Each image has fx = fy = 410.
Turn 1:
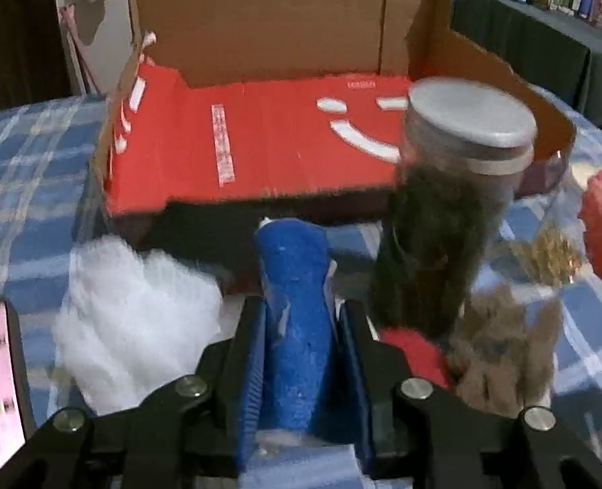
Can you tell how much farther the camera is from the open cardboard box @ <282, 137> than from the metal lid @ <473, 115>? 0.216 m.
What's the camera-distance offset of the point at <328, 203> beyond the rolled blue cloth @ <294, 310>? 0.138 m.
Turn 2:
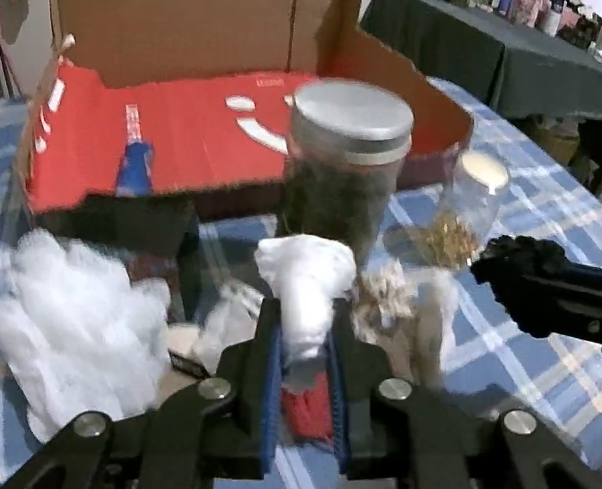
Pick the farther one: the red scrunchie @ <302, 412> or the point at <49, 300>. The red scrunchie @ <302, 412>.
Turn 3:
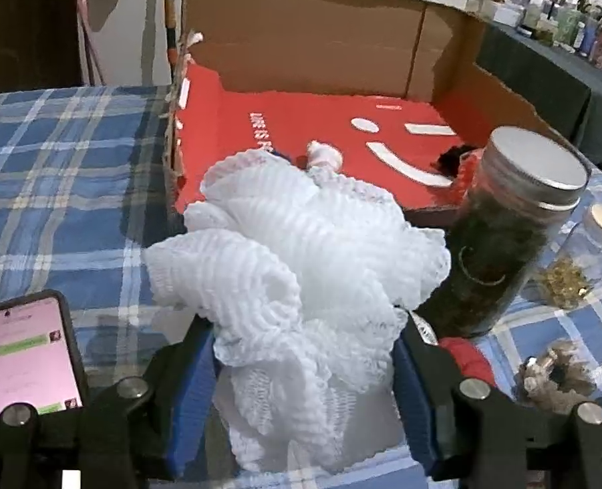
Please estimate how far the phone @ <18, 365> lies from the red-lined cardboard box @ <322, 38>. 0.438 m.
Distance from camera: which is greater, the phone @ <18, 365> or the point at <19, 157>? The point at <19, 157>.
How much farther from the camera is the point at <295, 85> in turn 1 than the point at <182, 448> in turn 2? 0.380 m.
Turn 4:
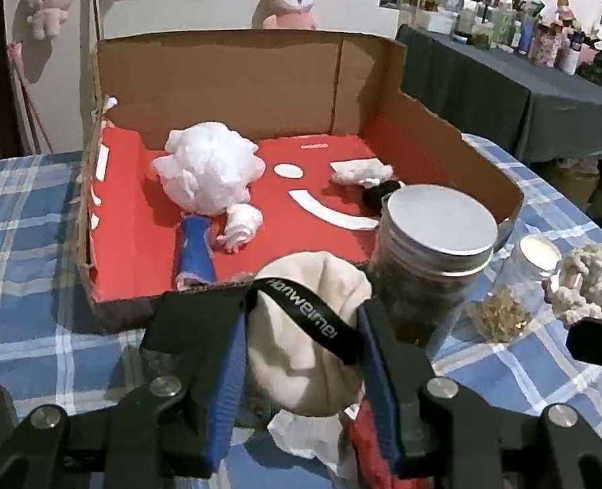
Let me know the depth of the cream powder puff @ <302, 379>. 0.114 m.
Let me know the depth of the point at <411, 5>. 1.244 m.
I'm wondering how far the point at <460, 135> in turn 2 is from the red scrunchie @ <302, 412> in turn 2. 0.273 m.
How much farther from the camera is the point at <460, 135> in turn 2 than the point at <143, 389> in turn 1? 0.199 m.
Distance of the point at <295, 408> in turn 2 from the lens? 0.180 m.
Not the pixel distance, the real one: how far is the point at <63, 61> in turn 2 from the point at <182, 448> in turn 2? 0.449 m.
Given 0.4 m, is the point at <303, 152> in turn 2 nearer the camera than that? Yes.
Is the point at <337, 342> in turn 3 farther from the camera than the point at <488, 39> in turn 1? No.
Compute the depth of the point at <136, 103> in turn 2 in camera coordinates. 0.404 m.
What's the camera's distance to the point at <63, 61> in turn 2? 0.364 m.
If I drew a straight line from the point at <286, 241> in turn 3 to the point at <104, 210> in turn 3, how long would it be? 0.232 m.
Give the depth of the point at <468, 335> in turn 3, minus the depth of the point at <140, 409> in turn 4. 0.163 m.
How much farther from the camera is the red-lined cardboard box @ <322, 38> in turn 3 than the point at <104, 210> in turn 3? 0.149 m.
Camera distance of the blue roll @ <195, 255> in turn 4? 0.302 m.
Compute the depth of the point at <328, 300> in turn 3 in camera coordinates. 0.100 m.
